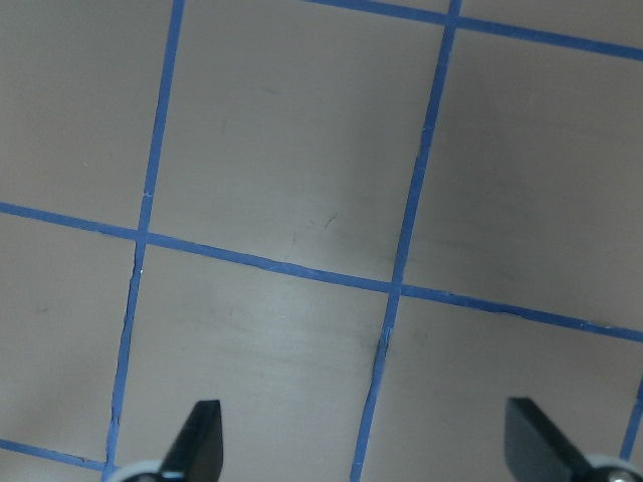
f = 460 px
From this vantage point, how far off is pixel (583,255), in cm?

Roughly 41.5 cm.

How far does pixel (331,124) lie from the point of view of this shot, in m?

It's about 0.416 m away.

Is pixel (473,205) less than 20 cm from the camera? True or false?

False

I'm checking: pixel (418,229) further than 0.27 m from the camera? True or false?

True

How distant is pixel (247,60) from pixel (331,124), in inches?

Just about 3.7 in.

